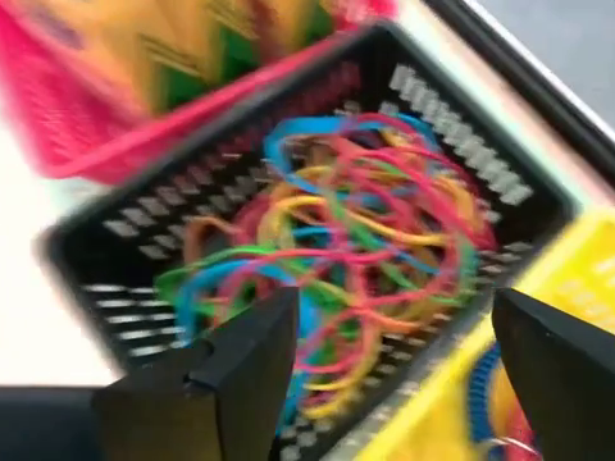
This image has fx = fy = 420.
Is a left pan the correct fix for the yellow basket located at (609, 275) being off-centre?
no

With columns numbered from the left edge, is the column shift that would bring the black basket located at (114, 245) to the centre positive or negative?
positive

